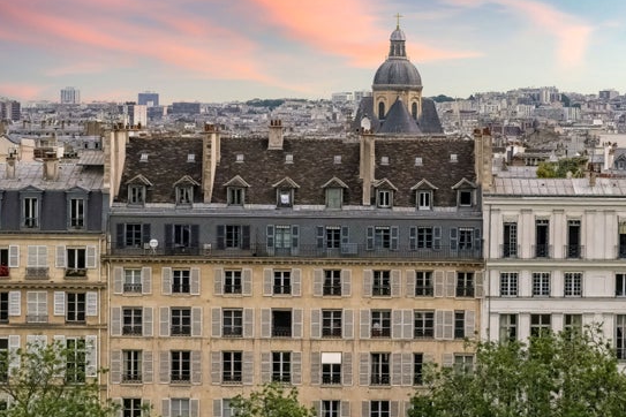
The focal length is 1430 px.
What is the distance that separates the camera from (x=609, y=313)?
64.2m

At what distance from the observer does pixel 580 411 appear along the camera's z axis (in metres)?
51.7

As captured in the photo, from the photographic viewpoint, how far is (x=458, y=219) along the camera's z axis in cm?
6449

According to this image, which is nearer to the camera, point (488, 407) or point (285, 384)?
point (488, 407)

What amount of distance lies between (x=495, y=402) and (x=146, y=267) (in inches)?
681

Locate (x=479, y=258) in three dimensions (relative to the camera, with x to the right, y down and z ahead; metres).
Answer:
(7.48, 2.26, 64.37)

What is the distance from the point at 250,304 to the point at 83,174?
33.7 feet

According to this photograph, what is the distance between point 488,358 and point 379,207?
12.0 meters

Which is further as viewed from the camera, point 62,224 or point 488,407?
point 62,224

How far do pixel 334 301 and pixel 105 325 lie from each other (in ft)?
34.0

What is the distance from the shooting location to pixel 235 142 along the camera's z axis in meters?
69.3

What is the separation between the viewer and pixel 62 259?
64.7 m

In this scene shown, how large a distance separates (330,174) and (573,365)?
17842 millimetres

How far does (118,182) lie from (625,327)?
24.1 meters

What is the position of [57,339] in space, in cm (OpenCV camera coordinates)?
(-1142, 584, 6427)

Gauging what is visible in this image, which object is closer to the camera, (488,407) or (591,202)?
(488,407)

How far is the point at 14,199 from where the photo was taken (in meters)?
64.7

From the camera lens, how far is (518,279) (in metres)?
64.4

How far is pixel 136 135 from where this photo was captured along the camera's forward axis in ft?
228

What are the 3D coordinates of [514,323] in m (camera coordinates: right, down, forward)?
(9.10, 5.18, 64.42)

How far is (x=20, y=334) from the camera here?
212 feet
